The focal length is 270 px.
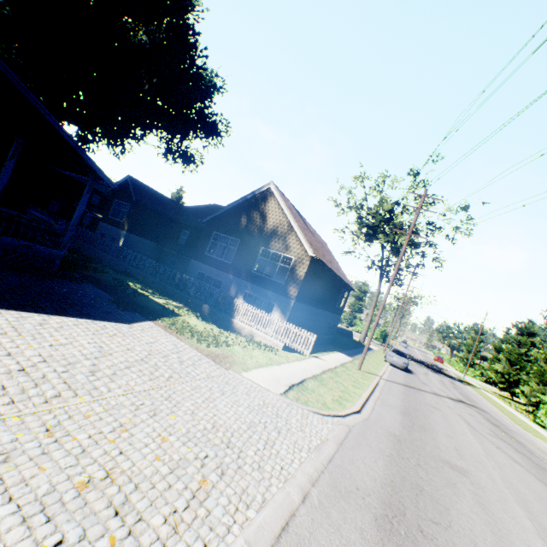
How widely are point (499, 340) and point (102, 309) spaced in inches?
2894

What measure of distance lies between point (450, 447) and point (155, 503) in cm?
1045

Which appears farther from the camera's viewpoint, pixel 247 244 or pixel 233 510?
pixel 247 244

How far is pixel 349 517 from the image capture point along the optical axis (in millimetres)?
4352

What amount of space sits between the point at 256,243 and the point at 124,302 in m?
11.2

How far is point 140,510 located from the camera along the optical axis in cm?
312

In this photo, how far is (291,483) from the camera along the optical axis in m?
4.60

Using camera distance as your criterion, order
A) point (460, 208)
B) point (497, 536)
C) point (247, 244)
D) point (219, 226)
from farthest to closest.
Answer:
point (460, 208)
point (219, 226)
point (247, 244)
point (497, 536)

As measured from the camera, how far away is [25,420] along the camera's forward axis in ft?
12.5

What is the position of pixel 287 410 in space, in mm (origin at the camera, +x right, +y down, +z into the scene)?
(375, 3646, 7270)

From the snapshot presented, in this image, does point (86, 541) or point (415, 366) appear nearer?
point (86, 541)

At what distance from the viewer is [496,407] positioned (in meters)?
24.6

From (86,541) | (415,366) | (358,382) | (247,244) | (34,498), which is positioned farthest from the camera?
(415,366)

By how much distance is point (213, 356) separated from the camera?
930cm

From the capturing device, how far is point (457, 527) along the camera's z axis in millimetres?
5207

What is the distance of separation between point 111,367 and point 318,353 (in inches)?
588

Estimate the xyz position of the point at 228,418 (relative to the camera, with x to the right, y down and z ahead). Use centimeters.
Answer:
(-95, 305, 576)

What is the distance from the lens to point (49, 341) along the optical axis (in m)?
6.16

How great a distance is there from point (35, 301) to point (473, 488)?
1315cm

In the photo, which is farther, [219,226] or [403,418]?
[219,226]

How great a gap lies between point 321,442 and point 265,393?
204 centimetres

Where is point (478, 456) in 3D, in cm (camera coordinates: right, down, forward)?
(727, 651, 971)

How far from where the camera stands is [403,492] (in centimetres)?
566
